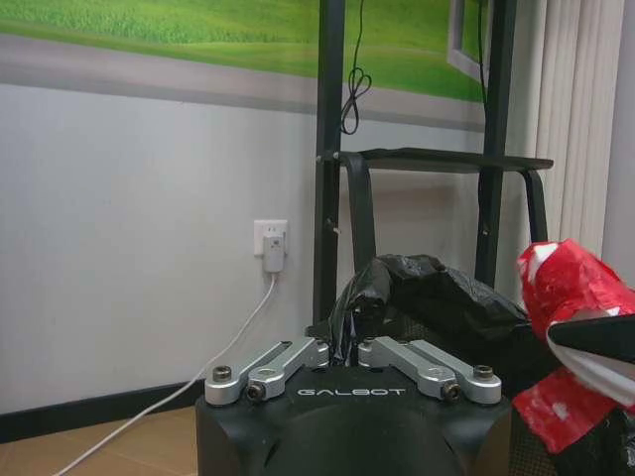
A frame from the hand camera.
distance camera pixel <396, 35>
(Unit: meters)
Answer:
1.008 meters
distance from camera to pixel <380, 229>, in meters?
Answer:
1.062 meters
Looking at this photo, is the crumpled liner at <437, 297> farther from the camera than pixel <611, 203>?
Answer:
no
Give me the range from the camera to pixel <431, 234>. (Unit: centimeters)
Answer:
114.1 centimeters
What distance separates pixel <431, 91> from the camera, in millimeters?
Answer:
1076 millimeters
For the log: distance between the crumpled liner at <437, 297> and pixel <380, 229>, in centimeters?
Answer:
78.3 centimeters
